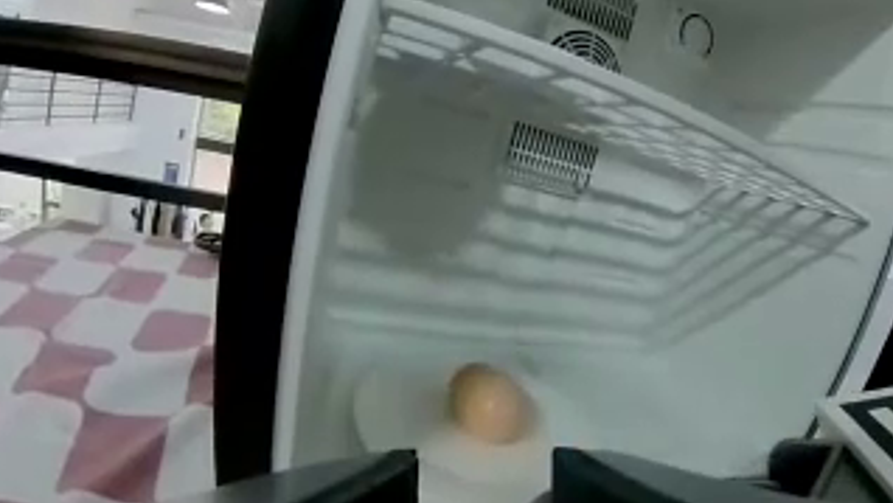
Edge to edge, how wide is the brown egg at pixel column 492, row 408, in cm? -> About 5 cm.
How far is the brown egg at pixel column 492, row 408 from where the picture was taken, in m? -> About 0.23 m.
